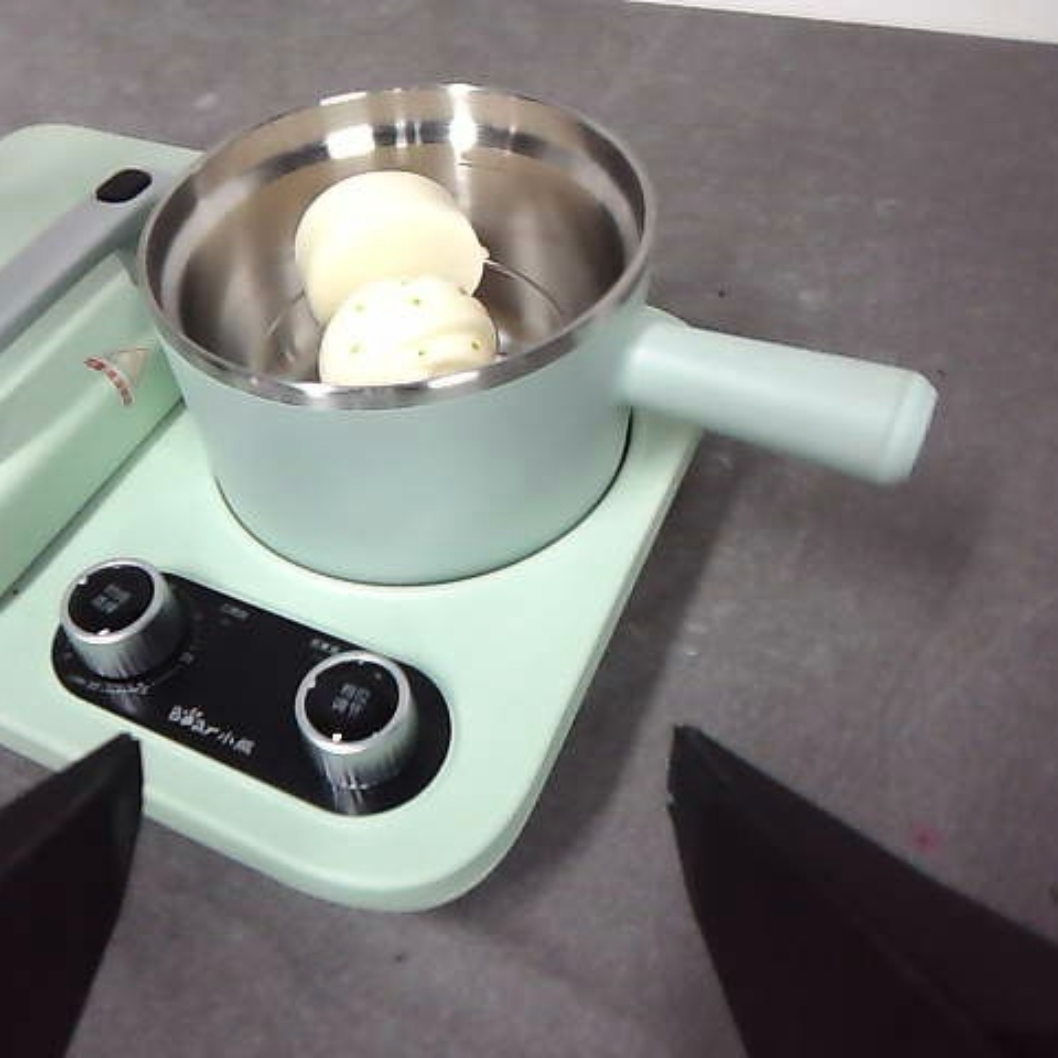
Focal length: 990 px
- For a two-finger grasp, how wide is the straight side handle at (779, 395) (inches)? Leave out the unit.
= 1
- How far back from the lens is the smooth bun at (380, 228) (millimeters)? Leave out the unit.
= 332
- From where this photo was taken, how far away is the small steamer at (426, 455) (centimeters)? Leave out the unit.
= 27
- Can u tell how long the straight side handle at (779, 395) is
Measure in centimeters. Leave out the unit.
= 8
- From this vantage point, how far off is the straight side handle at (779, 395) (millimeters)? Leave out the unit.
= 271
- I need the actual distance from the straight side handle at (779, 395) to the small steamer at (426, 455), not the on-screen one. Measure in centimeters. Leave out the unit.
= 10
